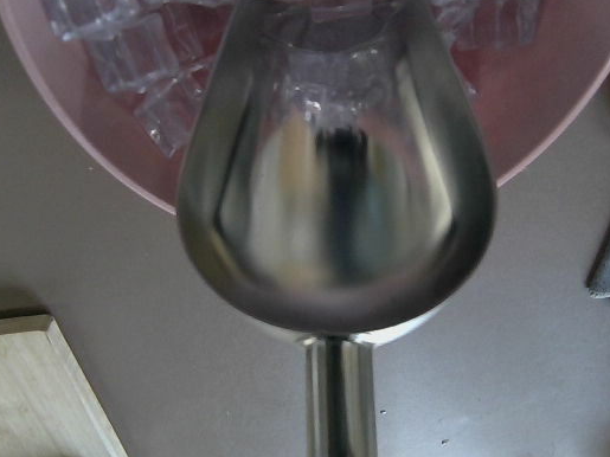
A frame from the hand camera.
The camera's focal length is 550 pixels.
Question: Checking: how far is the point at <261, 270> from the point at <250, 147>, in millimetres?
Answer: Roughly 35 mm.

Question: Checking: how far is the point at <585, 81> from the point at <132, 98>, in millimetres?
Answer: Roughly 164 mm.

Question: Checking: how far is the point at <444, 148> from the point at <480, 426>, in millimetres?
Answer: Roughly 391 mm.

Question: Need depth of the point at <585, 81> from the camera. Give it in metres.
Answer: Close to 0.195 m.

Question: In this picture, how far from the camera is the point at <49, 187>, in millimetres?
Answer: Its depth is about 303 mm.

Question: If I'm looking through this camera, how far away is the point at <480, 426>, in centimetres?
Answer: Somewhere near 46.9 cm.

